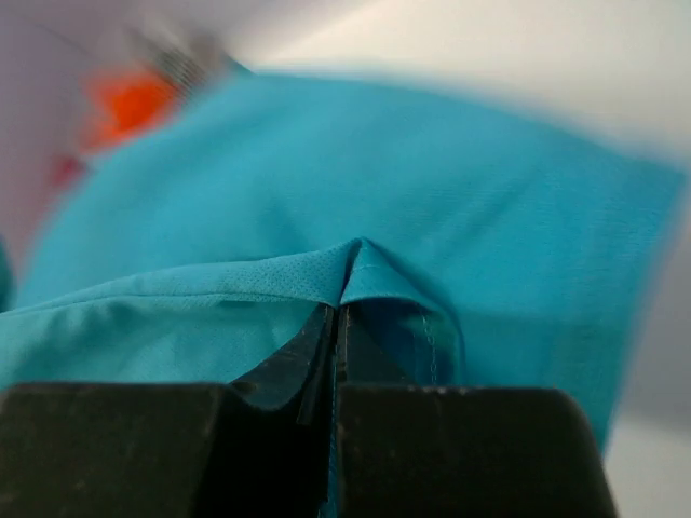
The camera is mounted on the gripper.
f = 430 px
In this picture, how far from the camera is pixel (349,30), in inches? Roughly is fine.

23 inches

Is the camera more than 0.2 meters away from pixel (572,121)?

Yes

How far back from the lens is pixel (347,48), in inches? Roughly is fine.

23 inches

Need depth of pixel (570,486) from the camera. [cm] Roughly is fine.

3 centimeters

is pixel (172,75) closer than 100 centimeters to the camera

Yes

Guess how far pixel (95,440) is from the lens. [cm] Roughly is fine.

3 centimeters

